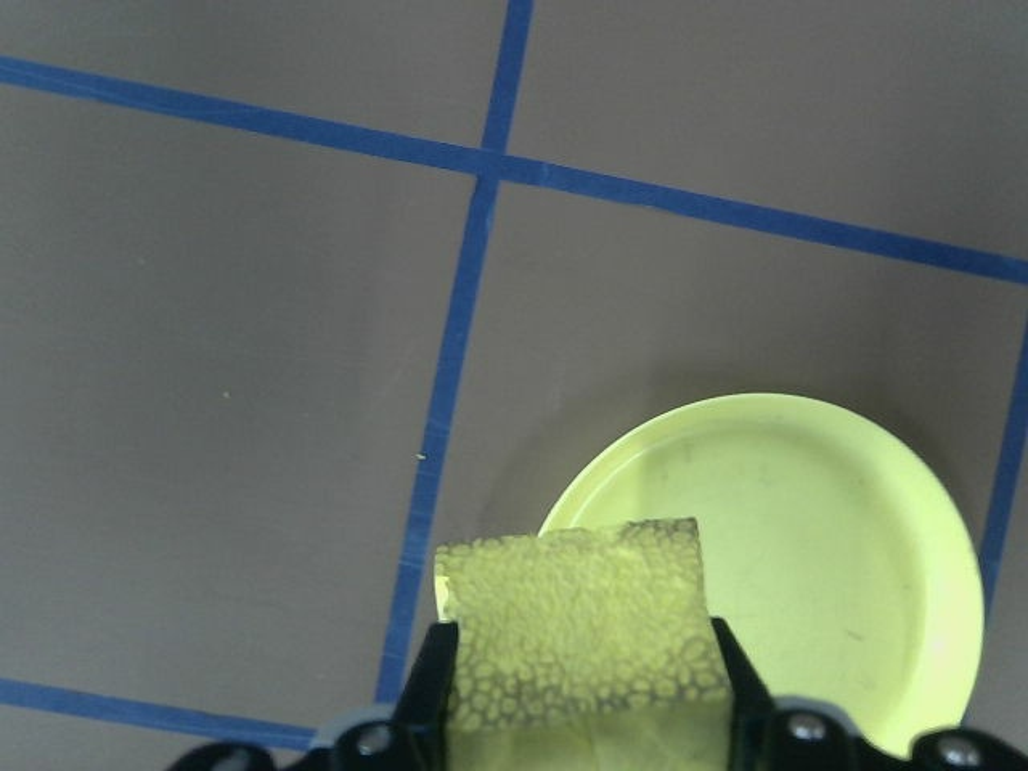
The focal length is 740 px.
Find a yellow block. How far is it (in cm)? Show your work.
Position in the image: (577, 633)
Opposite edges: (453, 656), (718, 644)
Apparent span = √((718 - 453)² + (656 - 644)²) = 265 px
True span ≈ 5.0 cm
Depth = focal length · true span / apparent span = 740 · 5.0 / 265 = 14.0 cm
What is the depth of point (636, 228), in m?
0.30
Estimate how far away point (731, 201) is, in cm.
30.1
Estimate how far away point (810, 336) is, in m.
0.30
